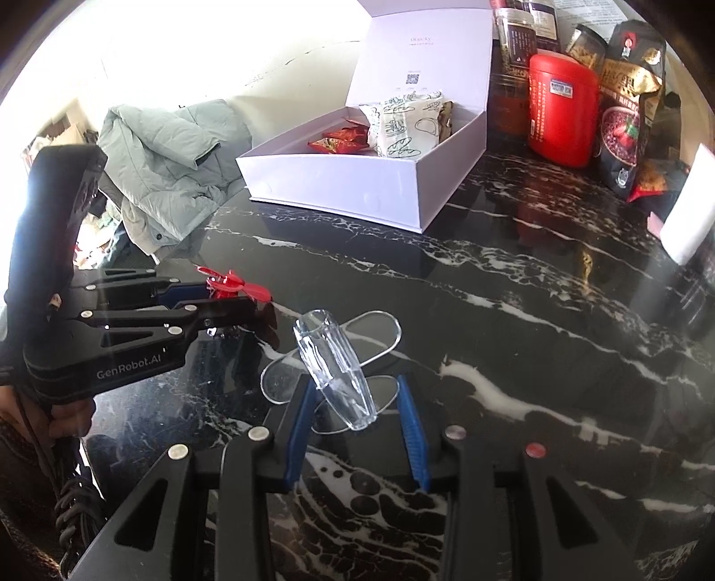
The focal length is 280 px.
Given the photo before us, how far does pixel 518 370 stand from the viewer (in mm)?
122

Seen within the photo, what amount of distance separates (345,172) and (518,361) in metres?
0.179

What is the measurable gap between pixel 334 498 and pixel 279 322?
11.2cm

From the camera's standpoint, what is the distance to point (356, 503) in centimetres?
10.0

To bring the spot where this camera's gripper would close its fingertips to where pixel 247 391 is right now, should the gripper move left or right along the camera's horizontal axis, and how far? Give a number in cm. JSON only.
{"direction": "left", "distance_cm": 6.3}

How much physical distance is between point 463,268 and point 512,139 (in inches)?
12.30

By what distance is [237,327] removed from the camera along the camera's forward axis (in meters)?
0.178

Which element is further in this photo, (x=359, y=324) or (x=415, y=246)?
(x=415, y=246)

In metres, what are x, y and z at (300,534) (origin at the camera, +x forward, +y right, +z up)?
(0.093, -0.025, -0.103)

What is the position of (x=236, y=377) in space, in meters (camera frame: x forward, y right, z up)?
(0.153, -0.072, -0.041)

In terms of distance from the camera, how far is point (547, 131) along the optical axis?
0.760 feet

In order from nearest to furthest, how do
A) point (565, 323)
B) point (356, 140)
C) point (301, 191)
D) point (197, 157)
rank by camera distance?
point (565, 323)
point (301, 191)
point (356, 140)
point (197, 157)

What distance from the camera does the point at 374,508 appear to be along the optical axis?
0.318 ft

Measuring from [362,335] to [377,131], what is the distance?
0.211m

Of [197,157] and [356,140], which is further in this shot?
[197,157]

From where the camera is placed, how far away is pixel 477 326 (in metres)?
0.144

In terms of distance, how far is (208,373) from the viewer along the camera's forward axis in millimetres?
158

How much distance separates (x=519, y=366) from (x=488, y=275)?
0.067 meters

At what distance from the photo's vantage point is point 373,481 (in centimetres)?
10.5

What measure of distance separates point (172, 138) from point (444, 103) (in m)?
0.719

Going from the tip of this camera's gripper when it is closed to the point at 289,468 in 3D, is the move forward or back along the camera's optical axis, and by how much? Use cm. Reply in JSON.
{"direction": "back", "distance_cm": 6.1}

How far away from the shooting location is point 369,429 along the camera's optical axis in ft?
0.397

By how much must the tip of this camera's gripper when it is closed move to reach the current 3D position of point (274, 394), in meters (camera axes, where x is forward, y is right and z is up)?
(0.013, -0.045, -0.010)

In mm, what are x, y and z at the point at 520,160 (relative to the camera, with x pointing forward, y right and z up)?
(268, 213, 192)

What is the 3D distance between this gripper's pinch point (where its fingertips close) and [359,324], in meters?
0.042

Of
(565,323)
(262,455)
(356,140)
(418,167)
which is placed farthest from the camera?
(356,140)

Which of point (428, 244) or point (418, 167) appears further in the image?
point (428, 244)
